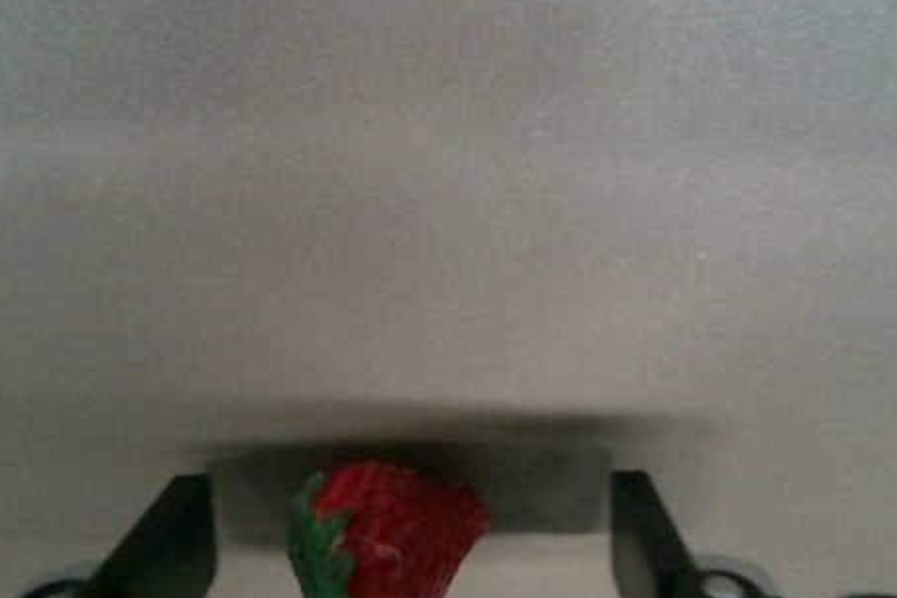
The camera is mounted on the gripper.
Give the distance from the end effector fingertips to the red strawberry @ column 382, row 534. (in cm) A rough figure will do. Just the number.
3
